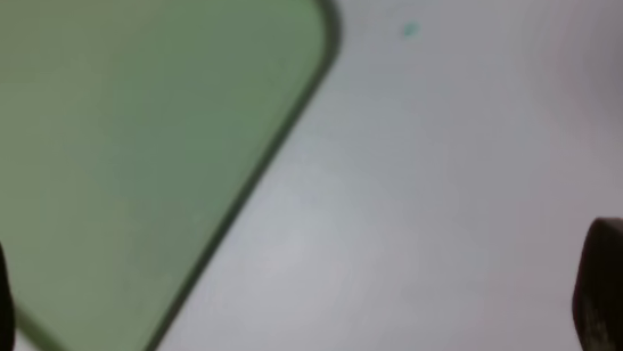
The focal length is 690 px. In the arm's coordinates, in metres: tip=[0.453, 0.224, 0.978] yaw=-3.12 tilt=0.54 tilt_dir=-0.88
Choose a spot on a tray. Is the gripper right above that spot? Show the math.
Tray: pixel (100, 63)
Where the gripper would land: (436, 176)
Gap right in the image ~ -0.200 m
Gap up in the image ~ 0.065 m
Image right, in the arm's axes = (cos(yaw), sin(yaw)) = (cos(-3.12), sin(-3.12)) = (-1.000, -0.022)
Image up, in the arm's axes = (-sin(yaw), cos(yaw)) = (0.022, -1.000)
Move = gap right * image right + gap up * image up = -0.200 * (-1.000, -0.022) + 0.065 * (0.022, -1.000) = (0.201, -0.061) m
Target = tip + move = (0.453, 0.224) + (0.201, -0.061) = (0.654, 0.163) m
Distance to move = sqrt(0.201**2 + (-0.061)**2) = 0.210 m
Lined up (within 0.02 m)? 0.210 >= 0.02, so no
